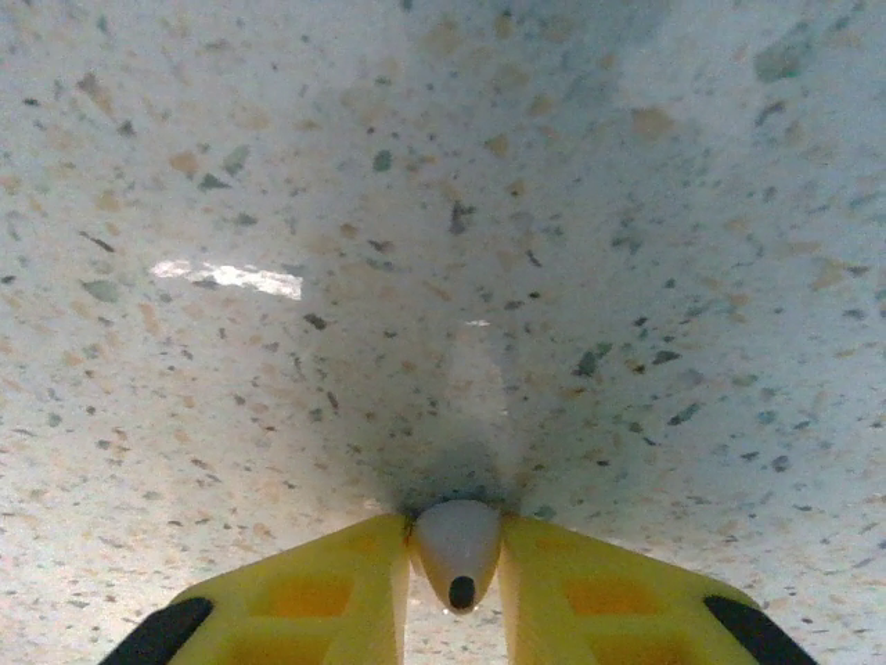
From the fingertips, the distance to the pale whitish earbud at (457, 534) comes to 15 mm.
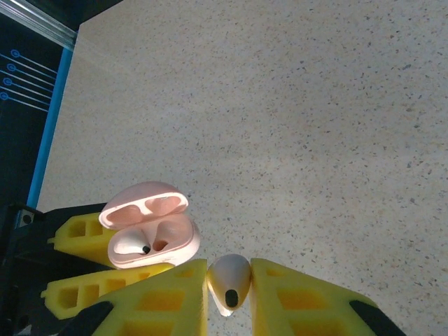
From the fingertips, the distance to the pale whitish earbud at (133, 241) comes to 68 mm.
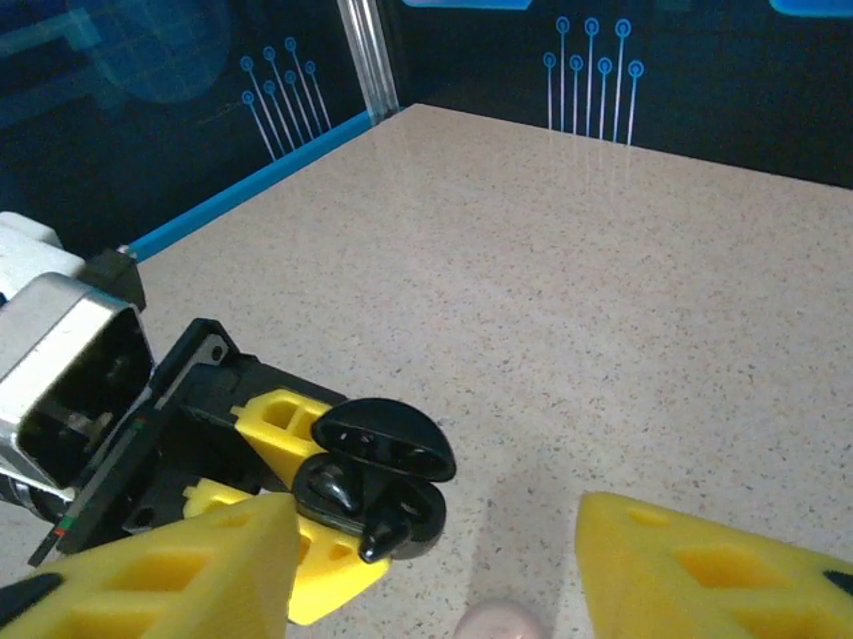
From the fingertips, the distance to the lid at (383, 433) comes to 65 mm.
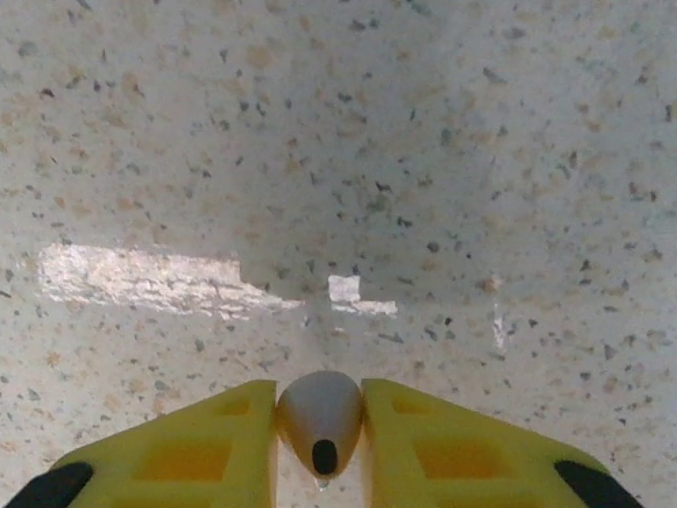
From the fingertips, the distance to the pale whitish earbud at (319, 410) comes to 14 mm.
